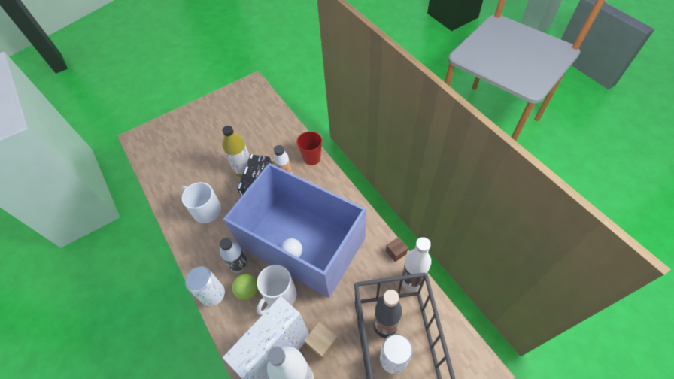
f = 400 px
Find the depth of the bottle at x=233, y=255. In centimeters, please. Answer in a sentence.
It's about 103.1 cm away.
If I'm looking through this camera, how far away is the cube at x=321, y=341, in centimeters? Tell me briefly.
Approximately 95.1 cm.
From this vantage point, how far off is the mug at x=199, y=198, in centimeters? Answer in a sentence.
It's about 123.3 cm away.
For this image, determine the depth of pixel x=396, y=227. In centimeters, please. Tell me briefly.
184.8 cm from the camera.
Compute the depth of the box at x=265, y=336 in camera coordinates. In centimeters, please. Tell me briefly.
Depth: 81.5 cm.
